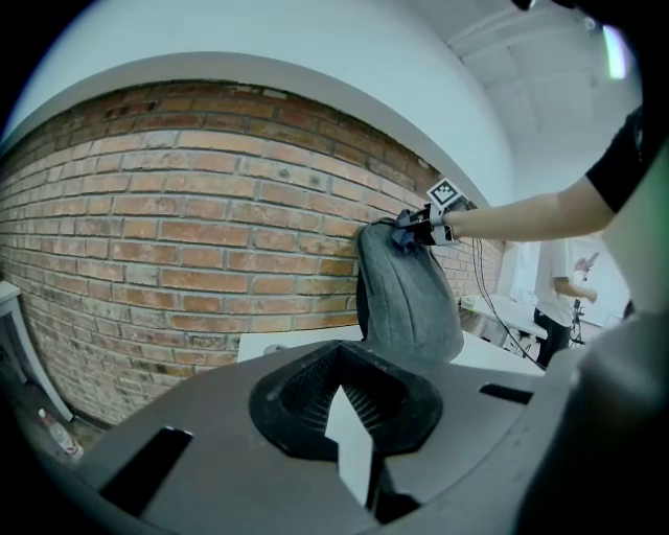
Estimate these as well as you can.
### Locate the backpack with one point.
x=407, y=294

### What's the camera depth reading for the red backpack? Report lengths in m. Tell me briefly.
This image doesn't seem to have a red backpack in it.

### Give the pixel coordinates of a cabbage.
I don't see the cabbage anywhere in the frame.

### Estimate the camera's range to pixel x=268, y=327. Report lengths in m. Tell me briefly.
Relative to the camera, pixel x=268, y=327 sits at a depth of 0.402 metres.

